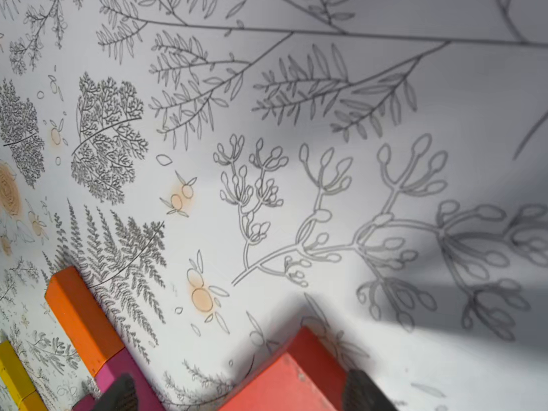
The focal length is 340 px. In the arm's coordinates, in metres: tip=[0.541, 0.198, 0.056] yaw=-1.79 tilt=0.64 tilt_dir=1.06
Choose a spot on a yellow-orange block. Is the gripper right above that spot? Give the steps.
Yellow-orange block: at (8, 364)
Going straight down, the gripper lands at: (293, 327)
Gap right in the picture ≈ -0.304 m
Gap up in the picture ≈ -0.169 m
Picture right, in the arm's axes = (cos(yaw), sin(yaw)) = (cos(-1.79), sin(-1.79)) = (-0.217, -0.976)
Picture up, in the arm's axes = (-sin(yaw), cos(yaw)) = (0.976, -0.217)
Move = gap right × picture right + gap up × picture up = -0.304 × (-0.217, -0.976) + (-0.169) × (0.976, -0.217) = (-0.099, 0.333) m
Target = tip + move = (0.541, 0.198) + (-0.099, 0.333) = (0.442, 0.531) m
Length of the move = √((-0.099)² + 0.333²) = 0.347 m
Lined up (within 0.02 m)? 0.347 ≥ 0.02, so no
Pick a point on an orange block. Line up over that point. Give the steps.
Orange block: at (78, 312)
Going straight down, the gripper lands at: (293, 327)
Gap right in the picture ≈ -0.136 m
Gap up in the picture ≈ -0.044 m (measured in the arm's xy plane; from this camera angle, the point appears above the landing spot)
Picture right, in the arm's axes = (cos(yaw), sin(yaw)) = (cos(-1.79), sin(-1.79)) = (-0.217, -0.976)
Picture up, in the arm's axes = (-sin(yaw), cos(yaw)) = (0.976, -0.217)
Move = gap right × picture right + gap up × picture up = -0.136 × (-0.217, -0.976) + (-0.044) × (0.976, -0.217) = (-0.013, 0.142) m
Target = tip + move = (0.541, 0.198) + (-0.013, 0.142) = (0.528, 0.340) m
Length of the move = √((-0.013)² + 0.142²) = 0.143 m
Lined up before the move (within 0.02 m)? 0.143 ≥ 0.02, so no
